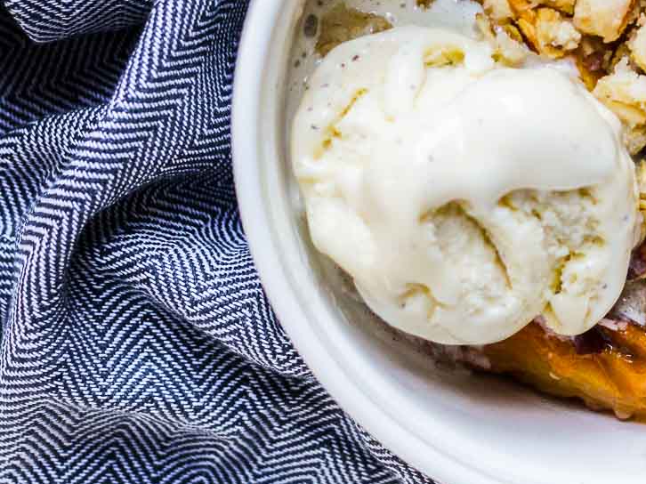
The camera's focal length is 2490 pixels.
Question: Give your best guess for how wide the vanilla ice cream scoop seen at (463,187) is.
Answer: For the vanilla ice cream scoop seen at (463,187), the width is 5.6 centimeters.

